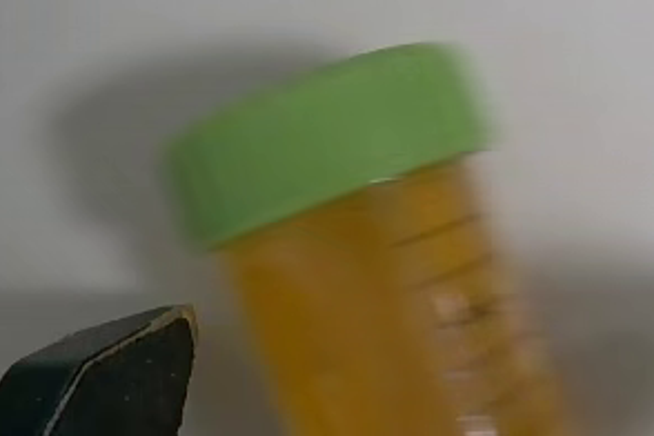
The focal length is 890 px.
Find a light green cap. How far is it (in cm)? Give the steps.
Location: (368, 119)
Edges: (177, 191), (467, 84)
Size in pixels = √((467 − 177)² + (191 − 84)²) = 309 px
Actual size ≈ 3.3 cm
Depth = focal length × actual size / size in pixels = 890 × 3.3 / 309 = 9.5 cm
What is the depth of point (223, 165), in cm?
9.1
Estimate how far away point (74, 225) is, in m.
0.11
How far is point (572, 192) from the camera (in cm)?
11.8
